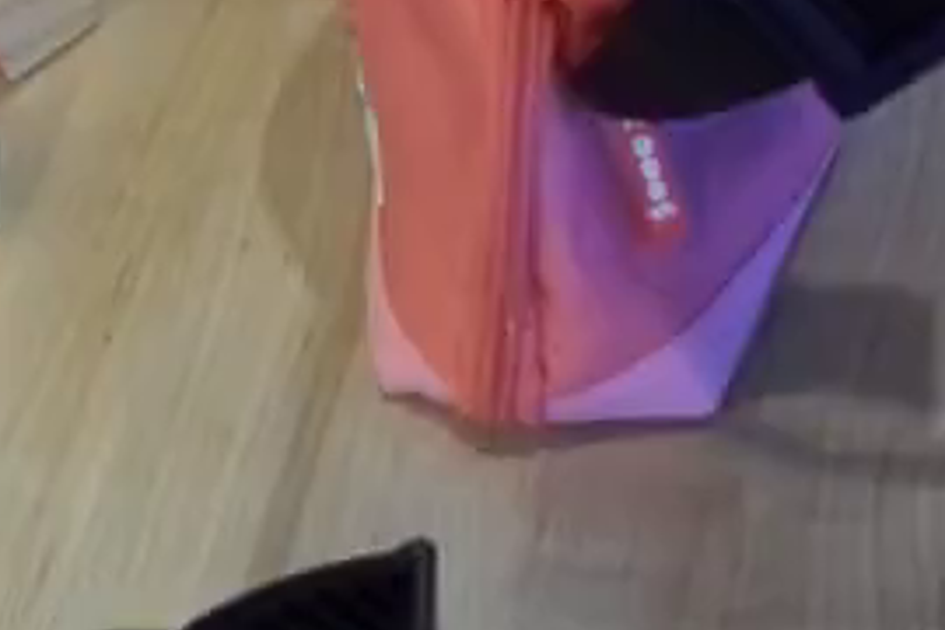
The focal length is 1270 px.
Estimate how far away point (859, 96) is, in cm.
17.2
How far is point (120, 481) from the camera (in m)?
0.283
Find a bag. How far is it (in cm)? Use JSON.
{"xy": [582, 232], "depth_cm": 23.1}
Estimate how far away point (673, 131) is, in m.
0.233
